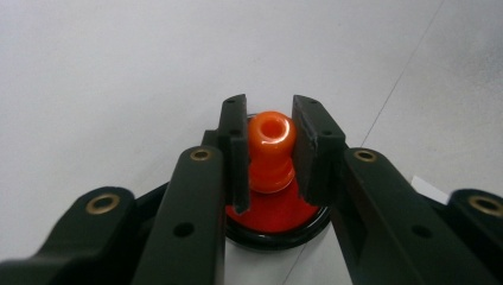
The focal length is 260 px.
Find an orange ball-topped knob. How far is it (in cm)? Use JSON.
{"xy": [271, 127], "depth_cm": 10.1}
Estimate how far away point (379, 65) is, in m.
0.18
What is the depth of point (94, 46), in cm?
17.2
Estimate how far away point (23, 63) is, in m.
0.16
